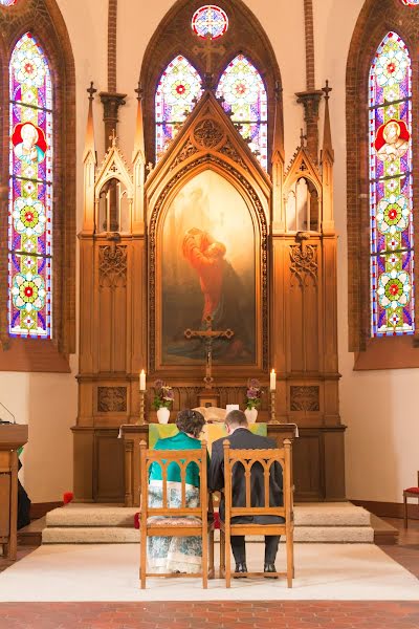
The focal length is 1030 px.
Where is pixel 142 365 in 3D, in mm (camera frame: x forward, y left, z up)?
(15461, 1002, -766)

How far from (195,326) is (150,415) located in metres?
1.55

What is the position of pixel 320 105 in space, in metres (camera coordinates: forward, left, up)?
(17.14, -1.85, 3.49)

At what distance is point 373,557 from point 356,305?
20.2 feet

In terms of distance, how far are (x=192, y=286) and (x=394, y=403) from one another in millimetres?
3607

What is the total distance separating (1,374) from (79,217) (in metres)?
2.98

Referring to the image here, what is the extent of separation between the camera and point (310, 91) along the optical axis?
1700cm

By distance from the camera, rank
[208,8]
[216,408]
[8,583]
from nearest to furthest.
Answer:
[8,583] → [216,408] → [208,8]

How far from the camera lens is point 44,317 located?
1652 cm

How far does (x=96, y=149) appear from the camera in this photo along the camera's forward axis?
1708 centimetres

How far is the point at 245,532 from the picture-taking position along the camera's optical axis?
9258 millimetres

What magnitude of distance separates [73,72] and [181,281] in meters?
4.12

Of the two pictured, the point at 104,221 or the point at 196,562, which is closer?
the point at 196,562

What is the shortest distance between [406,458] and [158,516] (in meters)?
7.01

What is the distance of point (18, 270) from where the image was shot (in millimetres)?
16281

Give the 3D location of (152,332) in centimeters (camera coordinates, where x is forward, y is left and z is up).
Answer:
(1584, 88, -28)

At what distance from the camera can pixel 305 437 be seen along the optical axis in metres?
15.4

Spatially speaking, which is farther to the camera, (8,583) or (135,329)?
(135,329)

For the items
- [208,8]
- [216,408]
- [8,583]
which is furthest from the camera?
[208,8]

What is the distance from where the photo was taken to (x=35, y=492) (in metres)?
15.9

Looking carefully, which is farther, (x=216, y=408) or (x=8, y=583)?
(x=216, y=408)

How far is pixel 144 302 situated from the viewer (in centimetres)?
1559

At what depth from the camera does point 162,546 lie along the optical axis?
9891mm
